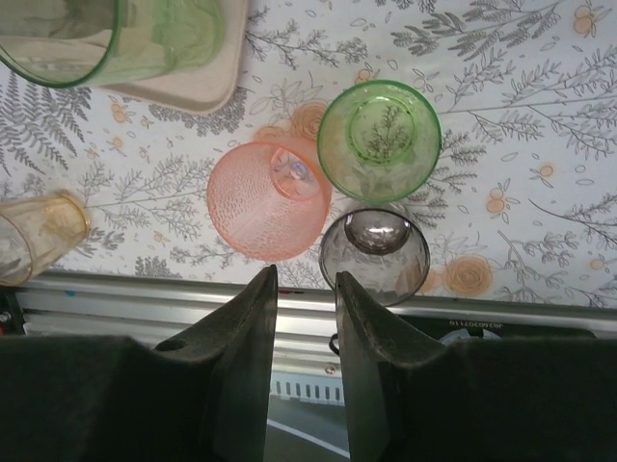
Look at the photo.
Query: How far is the pink-rimmed tumbler at pixel <257, 223> laterally from where the fingertips are in mm?
Result: Left by 35 millimeters
Query: What side-to-side motion aligns the claw with the pale pink tray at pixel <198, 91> in mm?
Result: Left by 92 millimeters
